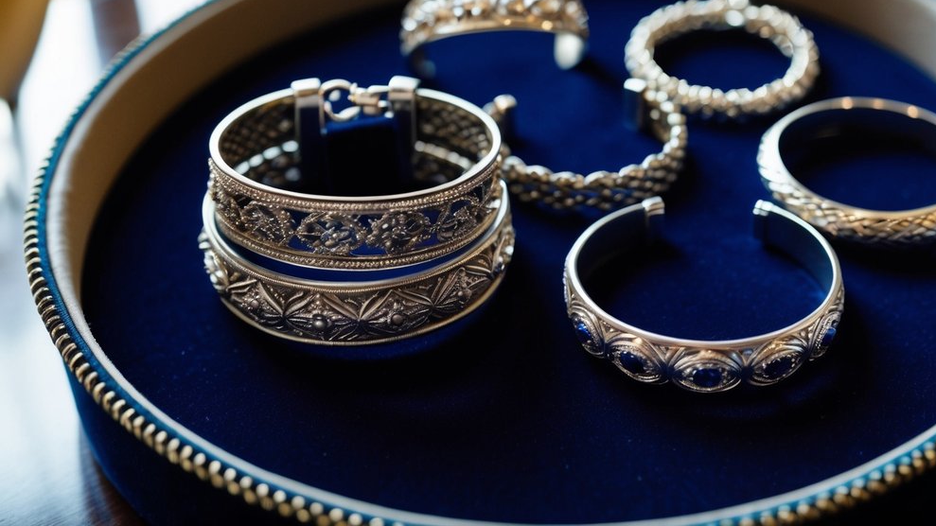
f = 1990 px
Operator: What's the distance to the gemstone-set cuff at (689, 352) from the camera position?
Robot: Its depth is about 43.3 cm.
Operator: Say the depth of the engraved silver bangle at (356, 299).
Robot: The engraved silver bangle at (356, 299) sits about 44.1 cm away.
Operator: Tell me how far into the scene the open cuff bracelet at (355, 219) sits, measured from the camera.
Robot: Looks like 43.8 cm.
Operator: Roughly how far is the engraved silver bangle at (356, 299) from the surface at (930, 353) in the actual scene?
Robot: I get 13.0 cm.
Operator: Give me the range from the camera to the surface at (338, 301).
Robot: About 44.1 cm from the camera.
